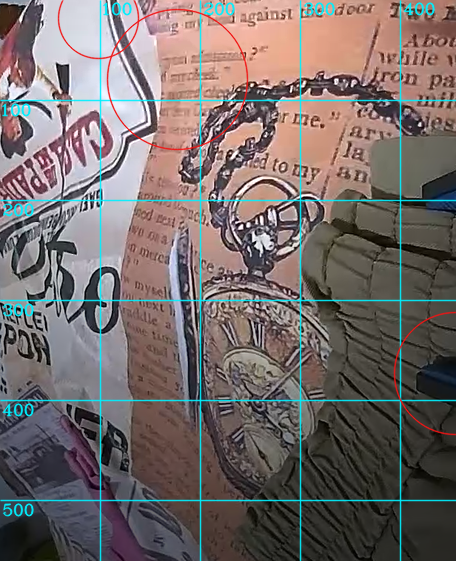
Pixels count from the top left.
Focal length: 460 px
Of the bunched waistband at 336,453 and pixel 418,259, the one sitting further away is the bunched waistband at 336,453.
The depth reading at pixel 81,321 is 354 millimeters.
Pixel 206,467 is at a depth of 282 millimeters.
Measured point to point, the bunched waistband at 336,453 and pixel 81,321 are 259 millimeters apart.
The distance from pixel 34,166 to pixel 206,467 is 319 millimeters.
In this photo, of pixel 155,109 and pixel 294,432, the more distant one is pixel 155,109.
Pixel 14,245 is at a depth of 482 millimeters.
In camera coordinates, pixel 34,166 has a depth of 412 millimeters.
